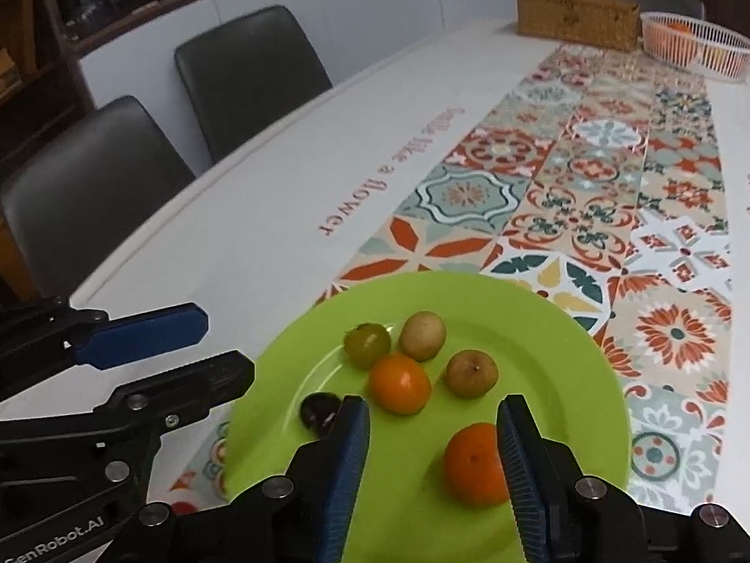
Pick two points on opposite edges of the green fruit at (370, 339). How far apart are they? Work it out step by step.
True span ≈ 2.9 cm
Edge pixels: (348, 358), (385, 328)
Span in pixels = √((385 - 348)² + (358 - 328)²) = 48 px
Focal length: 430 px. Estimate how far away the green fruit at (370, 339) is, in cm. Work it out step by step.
Distance from the camera = focal length × true span / span in pixels = 430 × 2.9 / 48 = 26.0 cm
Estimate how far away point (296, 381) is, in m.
0.245
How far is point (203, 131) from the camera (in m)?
0.819
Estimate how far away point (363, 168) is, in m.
0.434
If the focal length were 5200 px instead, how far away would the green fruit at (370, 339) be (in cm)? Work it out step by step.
Distance from the camera = focal length × true span / span in pixels = 5200 × 2.9 / 48 = 314.2 cm
